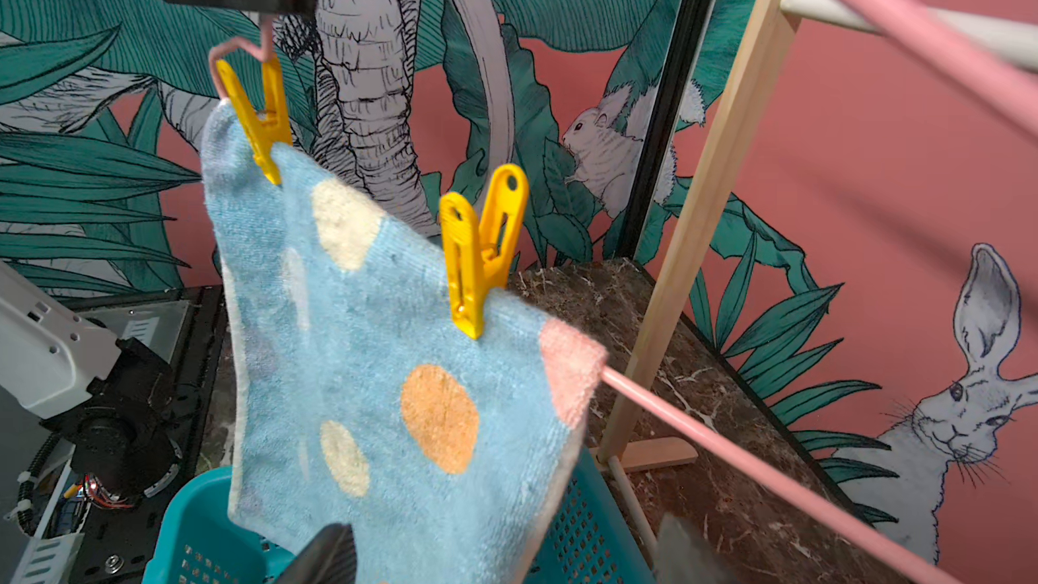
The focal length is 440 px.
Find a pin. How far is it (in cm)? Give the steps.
Location: (264, 126)
Opposite edges: (241, 125), (286, 108)
Span in pixels = √((286 - 241)² + (125 - 108)²) = 48 px
Physical span ≈ 2.2 cm
Distance = focal length · physical span / span in pixels = 440 · 2.2 / 48 = 20.2 cm
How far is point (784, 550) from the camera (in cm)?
46.3
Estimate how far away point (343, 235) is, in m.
0.204
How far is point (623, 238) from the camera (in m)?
0.892
